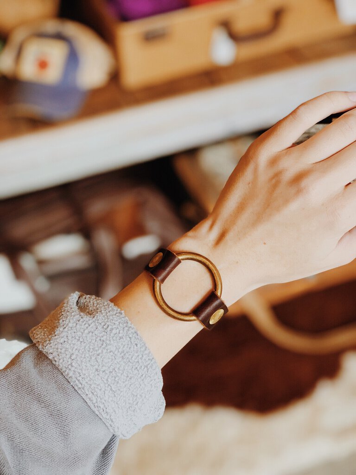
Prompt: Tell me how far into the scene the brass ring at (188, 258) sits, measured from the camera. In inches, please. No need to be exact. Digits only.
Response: 18

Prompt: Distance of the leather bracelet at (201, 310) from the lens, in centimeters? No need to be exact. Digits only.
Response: 44

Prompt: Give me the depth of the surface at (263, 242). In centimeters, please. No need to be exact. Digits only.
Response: 45

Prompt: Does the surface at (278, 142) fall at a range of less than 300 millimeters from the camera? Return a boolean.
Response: false

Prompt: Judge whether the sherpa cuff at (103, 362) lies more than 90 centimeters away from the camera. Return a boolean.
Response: false

